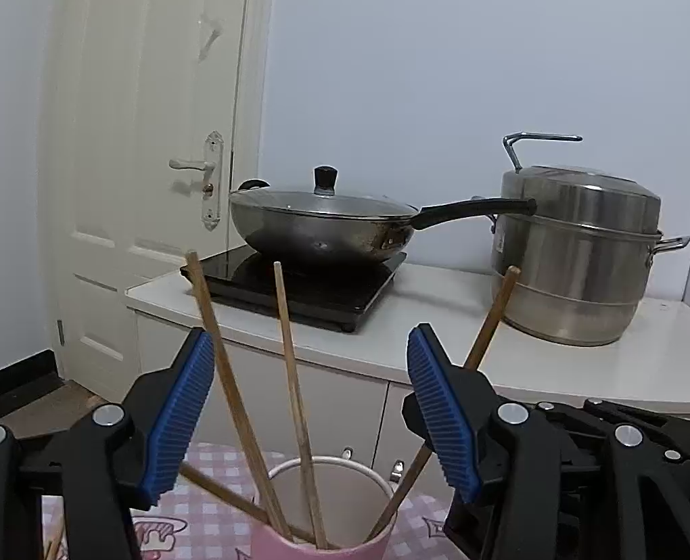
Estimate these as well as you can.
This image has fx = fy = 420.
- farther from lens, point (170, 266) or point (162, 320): point (170, 266)
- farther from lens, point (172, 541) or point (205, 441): point (205, 441)
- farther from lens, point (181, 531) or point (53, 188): point (53, 188)
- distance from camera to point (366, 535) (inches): 9.5
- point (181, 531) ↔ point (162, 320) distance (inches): 13.2
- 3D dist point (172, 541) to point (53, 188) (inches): 56.4
